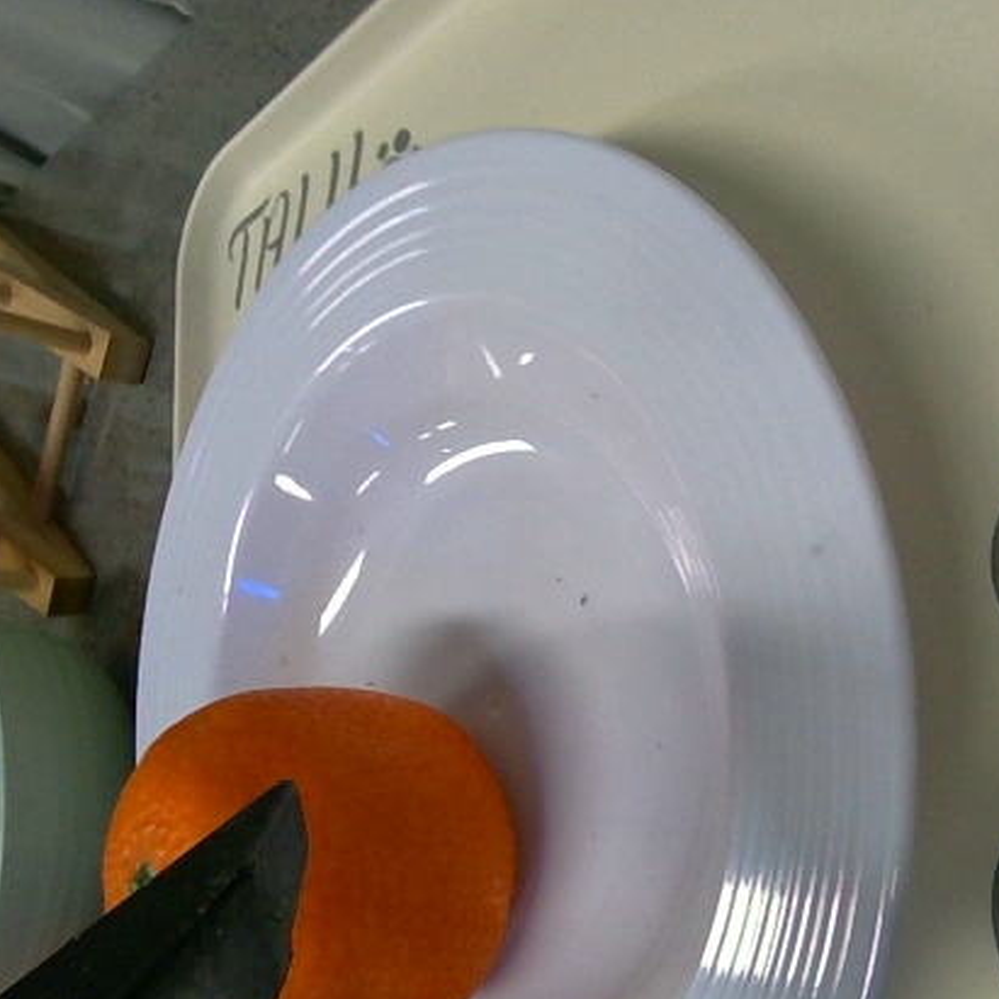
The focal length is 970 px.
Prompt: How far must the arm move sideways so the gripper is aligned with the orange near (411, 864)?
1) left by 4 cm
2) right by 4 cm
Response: 1

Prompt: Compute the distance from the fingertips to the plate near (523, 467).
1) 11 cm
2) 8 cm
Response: 1

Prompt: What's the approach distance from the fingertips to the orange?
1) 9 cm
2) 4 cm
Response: 2

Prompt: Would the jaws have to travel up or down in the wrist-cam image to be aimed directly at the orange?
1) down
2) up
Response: 1

